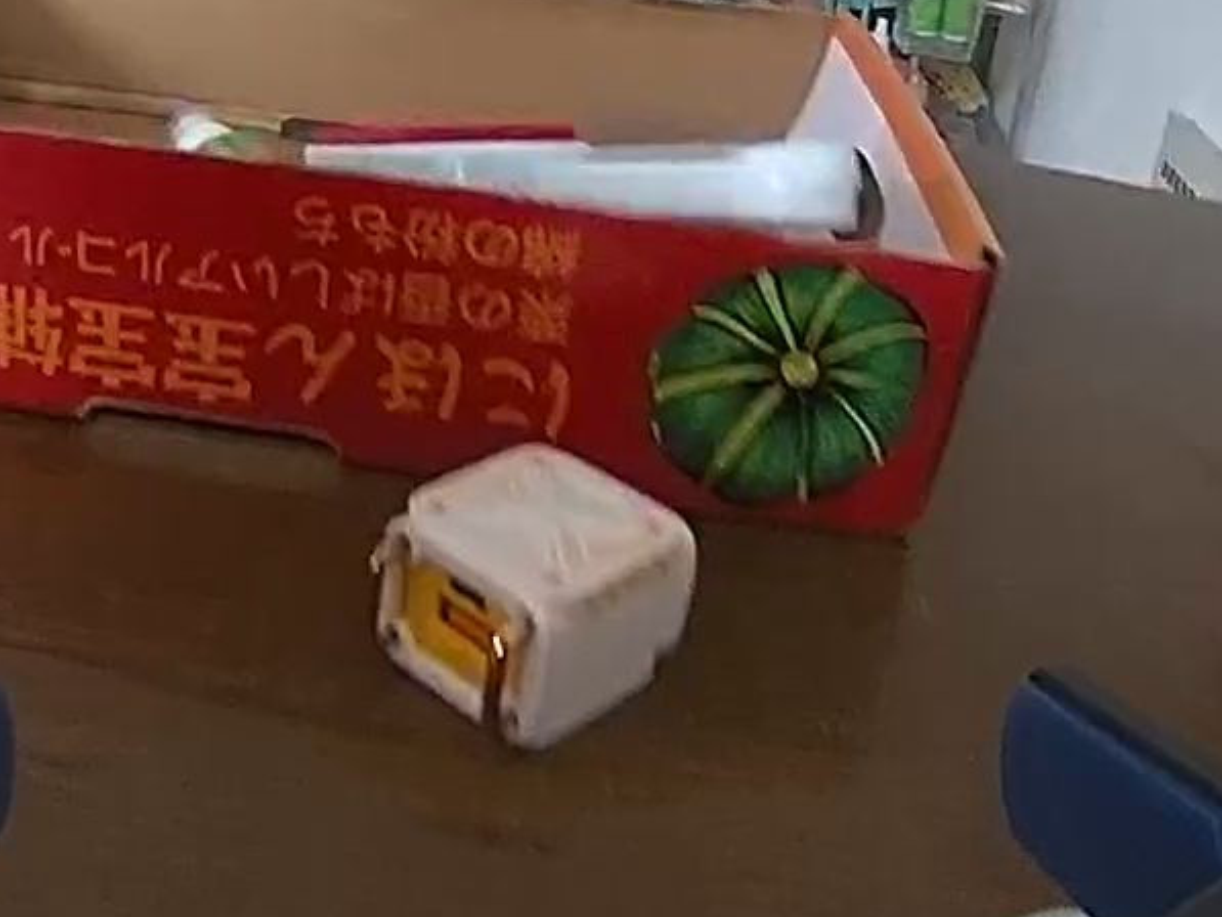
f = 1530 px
Would tapping the red cardboard box at pixel column 285, row 297 from the left move it closer to the middle of the image? yes
Suppose the red cardboard box at pixel column 285, row 297 gets nudged to the left in the picture; would it end up more centred? no
